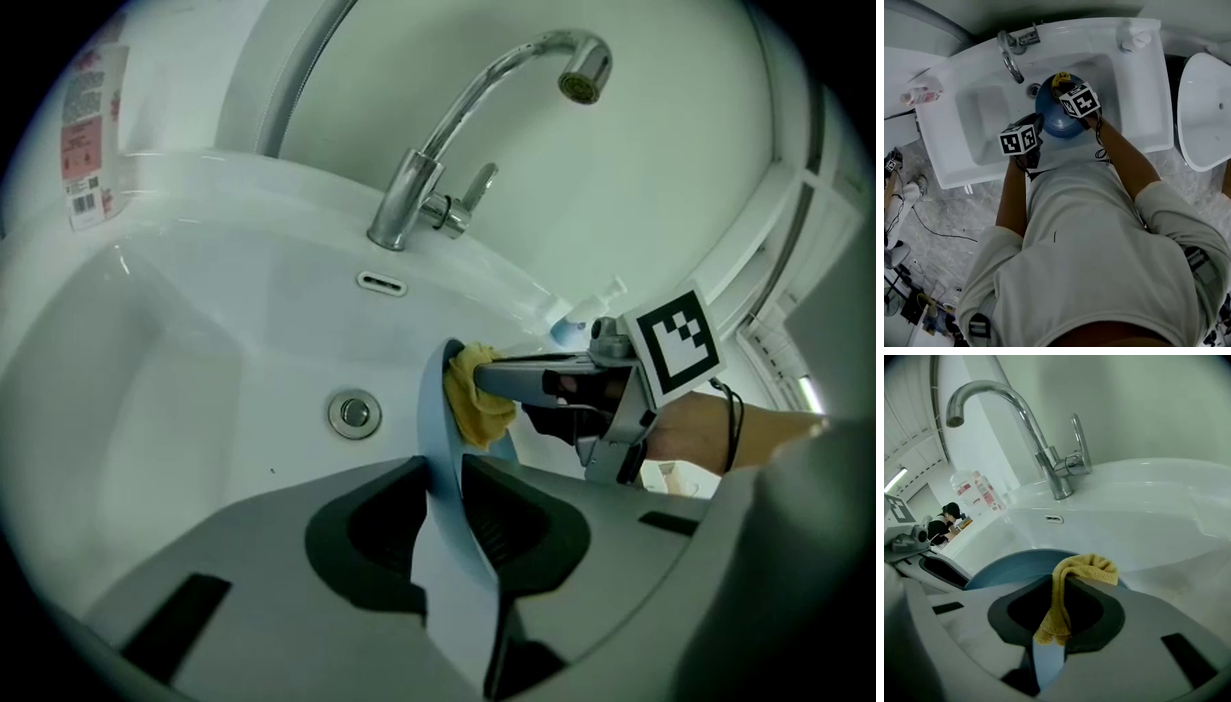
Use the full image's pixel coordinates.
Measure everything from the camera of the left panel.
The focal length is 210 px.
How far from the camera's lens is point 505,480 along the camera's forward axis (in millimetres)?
73

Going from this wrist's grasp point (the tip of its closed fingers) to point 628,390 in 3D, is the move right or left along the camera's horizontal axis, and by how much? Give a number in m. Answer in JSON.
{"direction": "right", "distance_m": 0.112}

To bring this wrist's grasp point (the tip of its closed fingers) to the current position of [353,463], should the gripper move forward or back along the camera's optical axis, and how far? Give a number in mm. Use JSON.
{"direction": "forward", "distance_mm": 89}

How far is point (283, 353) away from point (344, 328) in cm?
8.0

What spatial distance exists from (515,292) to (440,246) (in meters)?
0.18

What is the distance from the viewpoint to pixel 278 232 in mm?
141

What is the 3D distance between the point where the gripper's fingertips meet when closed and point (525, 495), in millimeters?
54

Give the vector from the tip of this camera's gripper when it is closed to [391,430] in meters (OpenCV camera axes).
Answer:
(-0.069, 0.043, 0.134)

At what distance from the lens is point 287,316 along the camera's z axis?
192 millimetres

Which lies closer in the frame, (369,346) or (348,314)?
(348,314)

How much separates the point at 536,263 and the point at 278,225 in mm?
558

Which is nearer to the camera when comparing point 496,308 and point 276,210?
point 276,210

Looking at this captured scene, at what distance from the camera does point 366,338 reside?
0.24m

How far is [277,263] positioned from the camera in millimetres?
156

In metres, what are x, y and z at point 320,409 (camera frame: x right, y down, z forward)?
(-0.136, 0.063, 0.210)

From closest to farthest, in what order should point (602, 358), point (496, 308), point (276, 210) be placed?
1. point (602, 358)
2. point (276, 210)
3. point (496, 308)

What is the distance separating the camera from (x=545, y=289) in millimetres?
405

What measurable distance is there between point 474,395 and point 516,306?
0.24m

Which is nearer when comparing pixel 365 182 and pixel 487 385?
pixel 487 385

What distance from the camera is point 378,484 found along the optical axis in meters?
0.07

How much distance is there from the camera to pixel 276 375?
0.20m

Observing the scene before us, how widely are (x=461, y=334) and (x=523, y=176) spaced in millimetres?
366

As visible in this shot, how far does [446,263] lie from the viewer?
279 millimetres

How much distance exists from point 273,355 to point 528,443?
0.38m

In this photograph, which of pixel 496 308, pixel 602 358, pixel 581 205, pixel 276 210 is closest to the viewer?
pixel 602 358

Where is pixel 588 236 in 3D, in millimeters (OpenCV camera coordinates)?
(409, -325, 459)

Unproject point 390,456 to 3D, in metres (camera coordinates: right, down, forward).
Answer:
(-0.060, 0.122, 0.225)
